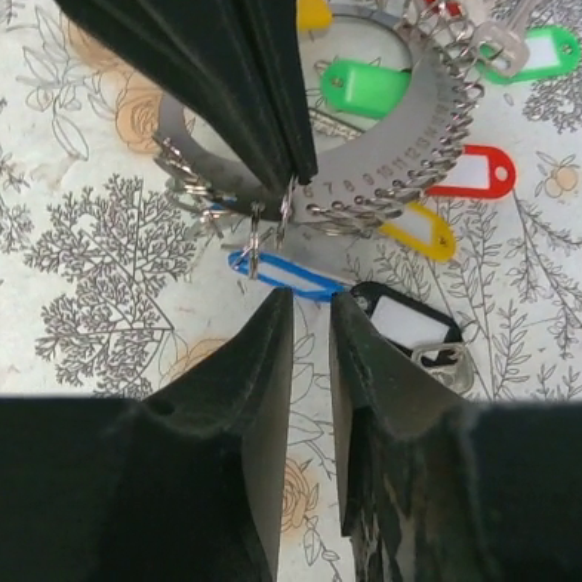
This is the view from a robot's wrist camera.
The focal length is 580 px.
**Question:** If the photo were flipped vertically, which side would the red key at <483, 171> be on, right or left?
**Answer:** Right

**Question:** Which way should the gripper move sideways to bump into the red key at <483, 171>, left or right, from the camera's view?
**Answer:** Right

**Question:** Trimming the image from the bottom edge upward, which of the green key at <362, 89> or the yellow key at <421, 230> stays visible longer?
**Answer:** The green key

